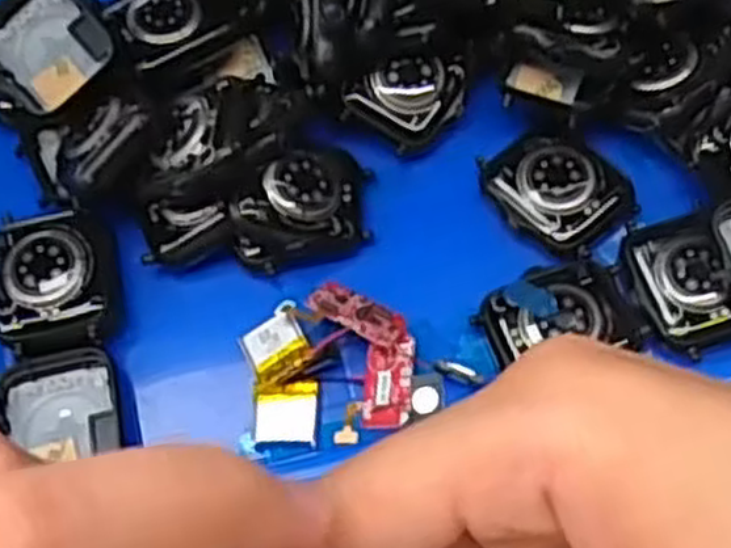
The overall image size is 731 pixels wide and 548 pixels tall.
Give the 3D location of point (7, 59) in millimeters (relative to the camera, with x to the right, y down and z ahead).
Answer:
(-115, -69, 332)

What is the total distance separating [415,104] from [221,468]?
21.7 centimetres

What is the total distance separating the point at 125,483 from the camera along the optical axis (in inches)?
4.33

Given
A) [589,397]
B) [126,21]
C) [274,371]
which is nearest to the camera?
[589,397]

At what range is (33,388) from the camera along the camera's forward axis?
0.977 feet

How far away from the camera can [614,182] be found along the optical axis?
308mm

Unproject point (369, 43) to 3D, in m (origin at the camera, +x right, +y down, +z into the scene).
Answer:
(0.002, -0.071, 0.313)

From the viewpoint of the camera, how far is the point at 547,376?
14.1 cm

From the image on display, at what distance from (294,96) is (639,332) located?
12.8 centimetres

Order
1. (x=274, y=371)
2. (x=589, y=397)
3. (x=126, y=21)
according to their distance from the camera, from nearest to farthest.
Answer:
(x=589, y=397) → (x=274, y=371) → (x=126, y=21)

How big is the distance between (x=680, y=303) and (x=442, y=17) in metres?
0.12

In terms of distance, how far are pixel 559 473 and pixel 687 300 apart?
170 millimetres

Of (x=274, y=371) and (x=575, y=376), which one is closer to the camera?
(x=575, y=376)

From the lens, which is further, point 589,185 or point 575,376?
point 589,185

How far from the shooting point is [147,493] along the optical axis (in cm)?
11.2

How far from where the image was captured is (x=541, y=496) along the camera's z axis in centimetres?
13.6

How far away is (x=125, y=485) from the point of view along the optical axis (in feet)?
0.36

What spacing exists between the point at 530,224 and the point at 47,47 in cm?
16.8

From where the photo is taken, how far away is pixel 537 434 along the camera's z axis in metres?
0.14

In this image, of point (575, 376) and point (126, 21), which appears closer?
point (575, 376)

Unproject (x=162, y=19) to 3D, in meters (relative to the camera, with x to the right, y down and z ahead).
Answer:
(-0.065, -0.082, 0.331)

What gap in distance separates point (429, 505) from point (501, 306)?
0.16m

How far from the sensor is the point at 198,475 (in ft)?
0.39
